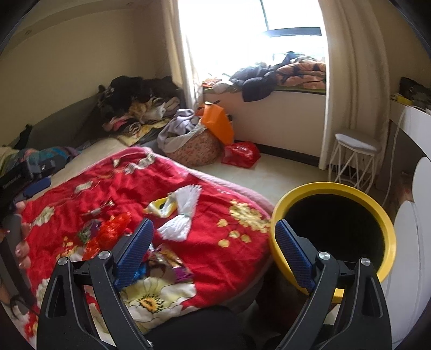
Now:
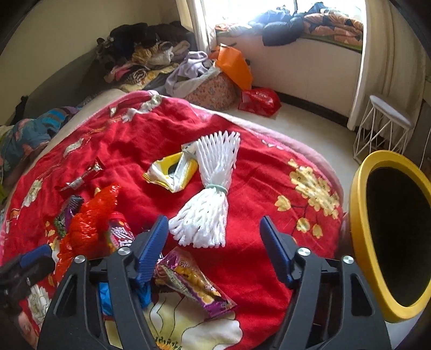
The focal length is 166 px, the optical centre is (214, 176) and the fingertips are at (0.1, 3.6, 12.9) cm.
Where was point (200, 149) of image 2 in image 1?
[177, 195]
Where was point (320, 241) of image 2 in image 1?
[248, 244]
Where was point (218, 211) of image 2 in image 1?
[183, 224]
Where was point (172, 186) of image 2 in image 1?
[161, 214]
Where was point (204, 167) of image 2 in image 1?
[179, 205]
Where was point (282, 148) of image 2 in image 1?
[229, 193]
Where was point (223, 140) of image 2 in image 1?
[190, 190]
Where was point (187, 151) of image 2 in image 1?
[171, 196]
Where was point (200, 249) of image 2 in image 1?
[173, 242]
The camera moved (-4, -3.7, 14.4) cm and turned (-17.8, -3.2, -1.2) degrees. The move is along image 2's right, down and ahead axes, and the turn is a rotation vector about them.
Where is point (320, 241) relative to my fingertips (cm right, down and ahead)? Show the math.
Same point in image 1: (248, 244)
Lens distortion: too large to triangulate
Estimated depth ≈ 14.0 cm
Right of the camera ≈ 11.3 cm
Down from the camera ≈ 6.9 cm
Offset = (right, down, depth) − fingertips = (11.3, 6.9, 14.0) − (0.1, 3.6, 12.9) = (11.2, 3.3, 1.1) cm
Would closing now pinch that exact spot? no
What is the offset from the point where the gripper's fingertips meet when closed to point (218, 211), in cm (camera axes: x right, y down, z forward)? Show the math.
Same point in image 1: (183, 224)
Lens distortion: too large to triangulate
Estimated depth ≈ 14.2 cm
Right of the camera = (x − centre x) × depth / focal length = (218 − 214) × 14.2 / 166 = 0.3 cm
Down from the camera = (y − centre y) × depth / focal length = (211 − 176) × 14.2 / 166 = 3.0 cm
Offset = (right, down, depth) − fingertips = (0.3, 3.0, 14.2) − (0.1, 3.6, 12.9) = (0.2, -0.6, 1.3) cm
Would closing now pinch that exact spot? maybe
